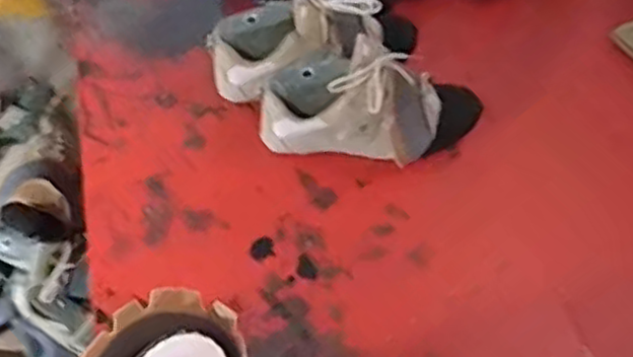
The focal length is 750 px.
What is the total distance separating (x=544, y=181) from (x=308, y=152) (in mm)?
309

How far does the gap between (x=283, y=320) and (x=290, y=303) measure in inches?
0.86

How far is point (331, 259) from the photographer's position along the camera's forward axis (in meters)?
0.856

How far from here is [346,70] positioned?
0.839 meters

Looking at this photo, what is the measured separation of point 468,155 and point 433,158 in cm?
4.7

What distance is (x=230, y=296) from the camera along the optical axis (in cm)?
82.6

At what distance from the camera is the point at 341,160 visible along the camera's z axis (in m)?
0.928

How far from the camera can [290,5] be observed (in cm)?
88.5

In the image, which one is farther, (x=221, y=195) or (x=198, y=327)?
(x=221, y=195)

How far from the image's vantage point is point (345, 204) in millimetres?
890

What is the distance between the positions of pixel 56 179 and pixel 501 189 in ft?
2.151

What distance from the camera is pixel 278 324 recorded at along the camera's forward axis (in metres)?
0.816

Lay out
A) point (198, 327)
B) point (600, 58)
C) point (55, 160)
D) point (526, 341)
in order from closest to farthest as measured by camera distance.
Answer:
point (198, 327) < point (526, 341) < point (600, 58) < point (55, 160)

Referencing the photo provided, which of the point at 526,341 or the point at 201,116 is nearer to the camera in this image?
the point at 526,341

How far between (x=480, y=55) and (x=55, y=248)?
2.279ft

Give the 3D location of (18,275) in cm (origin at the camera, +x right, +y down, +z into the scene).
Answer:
(-50.8, 16.5, 124.6)

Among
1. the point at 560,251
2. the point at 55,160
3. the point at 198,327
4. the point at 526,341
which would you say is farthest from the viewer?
the point at 55,160

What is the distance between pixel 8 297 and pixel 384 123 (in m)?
0.767

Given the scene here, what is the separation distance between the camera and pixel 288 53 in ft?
2.942

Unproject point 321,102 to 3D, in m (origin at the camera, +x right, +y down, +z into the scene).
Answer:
(0.005, -0.088, 0.870)

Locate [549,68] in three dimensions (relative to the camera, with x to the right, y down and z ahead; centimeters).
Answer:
(31.2, -14.8, 102.1)

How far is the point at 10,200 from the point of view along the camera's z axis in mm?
1087

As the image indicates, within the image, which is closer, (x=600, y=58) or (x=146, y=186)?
(x=146, y=186)
